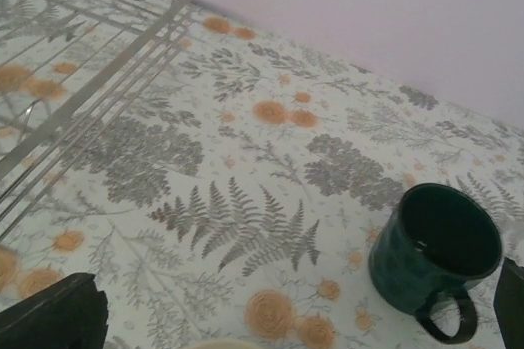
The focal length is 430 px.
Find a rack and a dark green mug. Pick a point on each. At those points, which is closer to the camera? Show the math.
Rack: pixel (26, 39), depth ≈ 49.4 cm
Dark green mug: pixel (450, 241), depth ≈ 39.6 cm
Depths: 39.6 < 49.4
Closer to the camera: dark green mug
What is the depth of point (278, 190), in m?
0.434
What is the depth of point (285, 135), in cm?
48.9
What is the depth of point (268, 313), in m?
0.346
